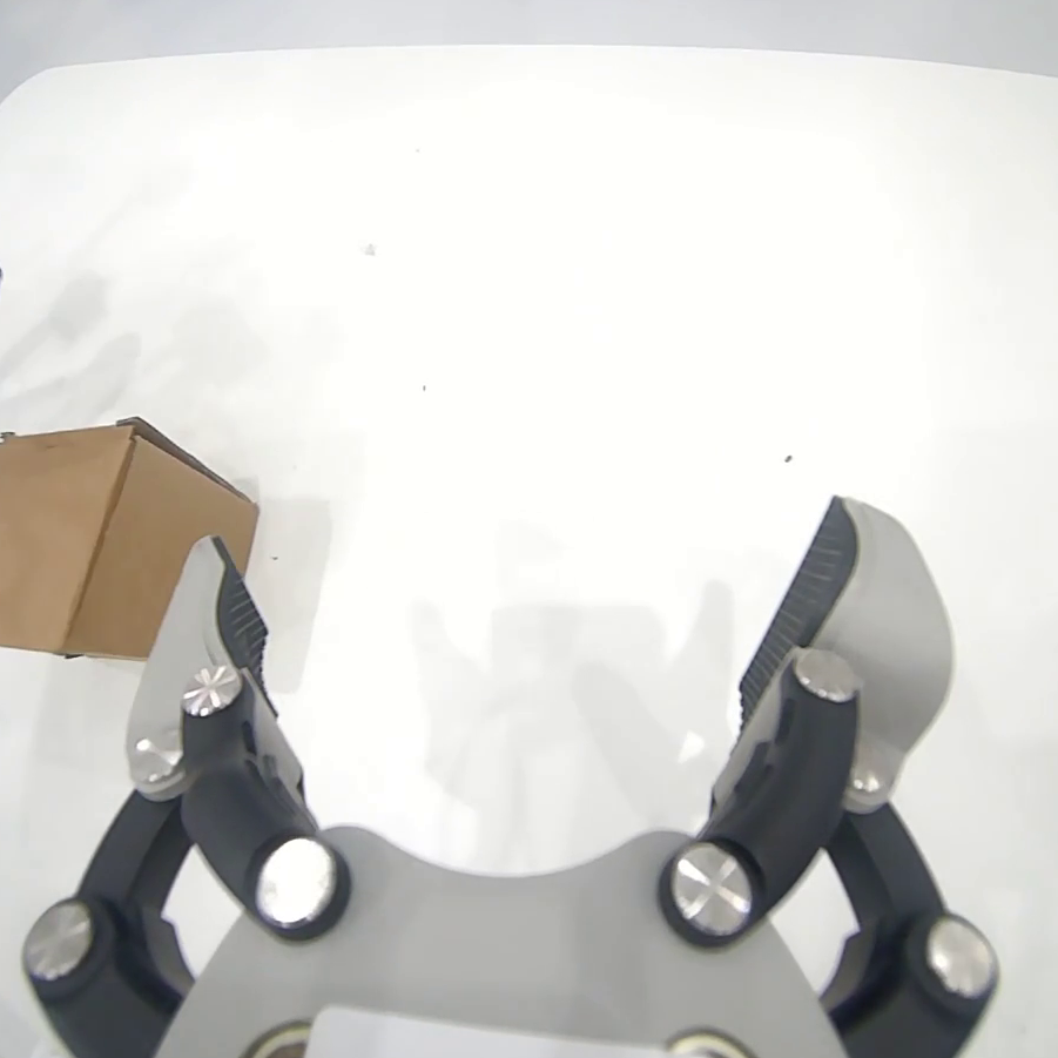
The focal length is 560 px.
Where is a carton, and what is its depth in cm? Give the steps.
Pixel: (71, 545)
Edge pixels: (84, 654), (106, 425)
Span in the image = sqrt((106 - 84)^2 + (654 - 425)^2) = 230 px
Actual span ≈ 8.2 cm
Distance from the camera = focal length * actual span / span in the image = 560 * 8.2 / 230 = 20.0 cm
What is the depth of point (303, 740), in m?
0.23
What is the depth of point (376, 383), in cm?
29.6
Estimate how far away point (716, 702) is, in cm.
21.0
